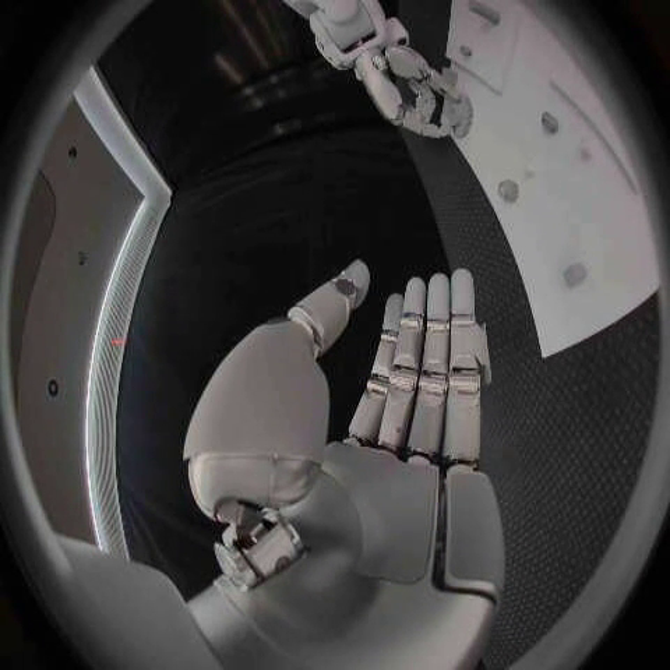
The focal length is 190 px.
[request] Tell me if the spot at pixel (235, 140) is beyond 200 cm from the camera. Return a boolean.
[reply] false
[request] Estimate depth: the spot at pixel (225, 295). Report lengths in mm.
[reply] Maybe 735 mm.
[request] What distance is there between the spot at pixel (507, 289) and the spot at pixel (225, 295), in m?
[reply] My estimate is 0.902 m.
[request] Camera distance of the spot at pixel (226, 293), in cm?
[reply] The spot at pixel (226, 293) sits about 73.6 cm away.
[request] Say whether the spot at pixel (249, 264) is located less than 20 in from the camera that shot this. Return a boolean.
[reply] false
